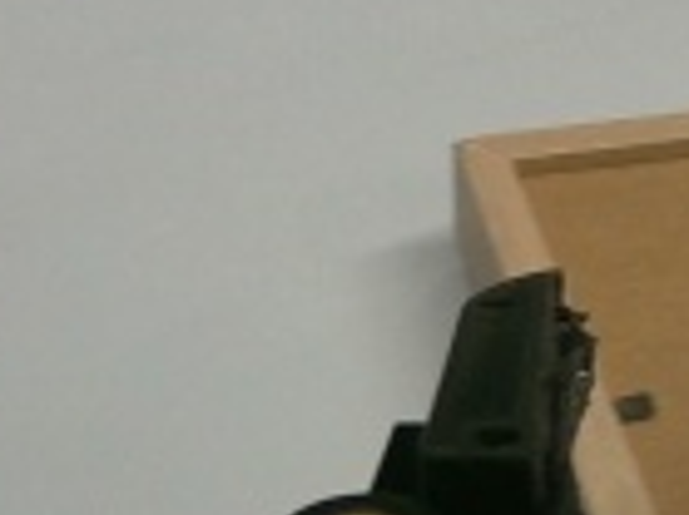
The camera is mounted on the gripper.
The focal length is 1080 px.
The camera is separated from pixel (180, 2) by 0.315 m.
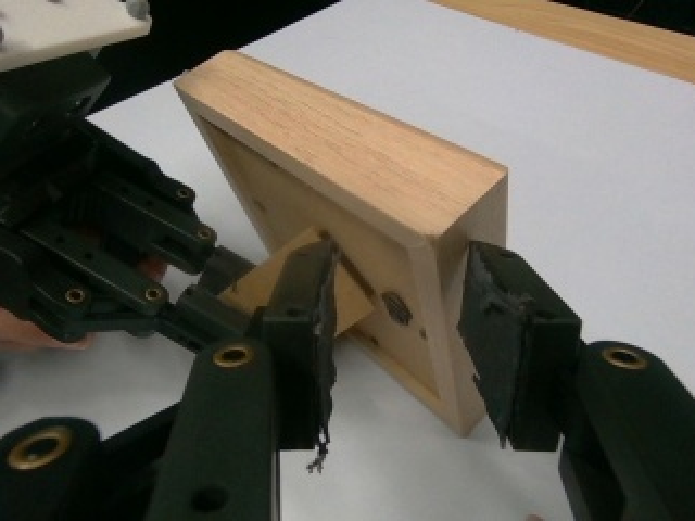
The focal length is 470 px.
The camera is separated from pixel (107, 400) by 0.226 m.
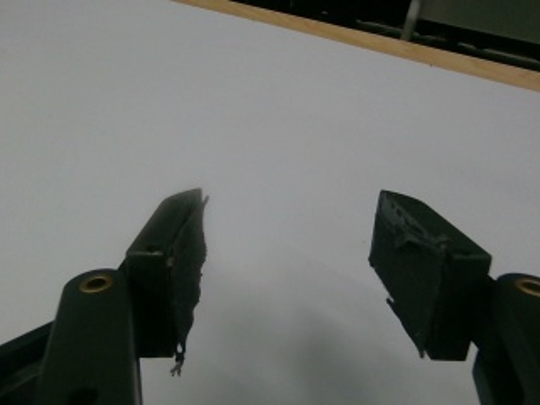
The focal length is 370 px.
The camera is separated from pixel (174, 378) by 0.148 m.
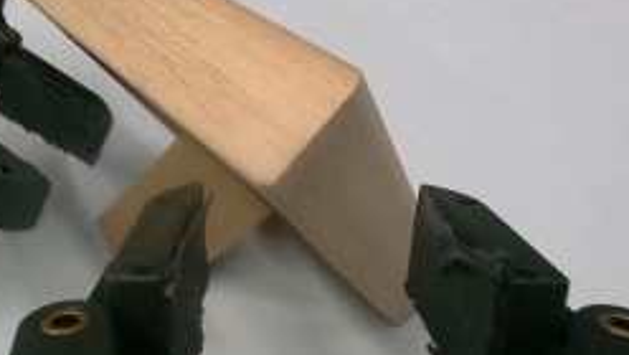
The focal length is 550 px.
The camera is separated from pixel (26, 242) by 0.227 m.
